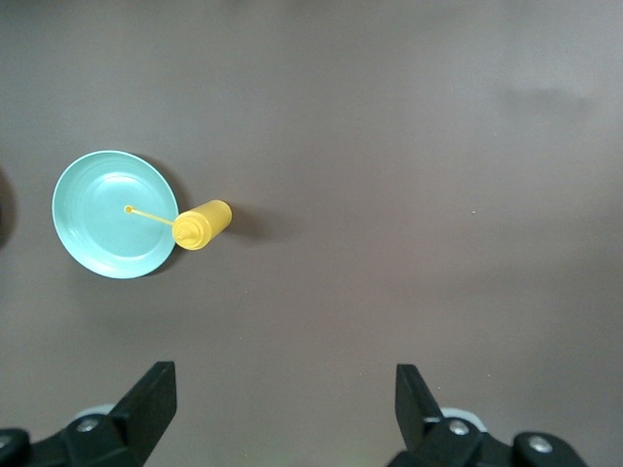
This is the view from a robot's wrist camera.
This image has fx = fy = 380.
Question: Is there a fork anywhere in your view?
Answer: No, there is no fork in view.

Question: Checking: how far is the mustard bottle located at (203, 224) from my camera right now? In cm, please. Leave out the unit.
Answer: 45.3

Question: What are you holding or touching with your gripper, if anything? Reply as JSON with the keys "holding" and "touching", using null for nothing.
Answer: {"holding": null, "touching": null}

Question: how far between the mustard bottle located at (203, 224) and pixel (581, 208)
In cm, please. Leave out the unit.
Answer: 55.5

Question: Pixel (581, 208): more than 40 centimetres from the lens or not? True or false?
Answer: true

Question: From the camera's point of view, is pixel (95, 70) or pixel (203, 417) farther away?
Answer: pixel (203, 417)

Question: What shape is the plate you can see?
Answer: The plate is round.

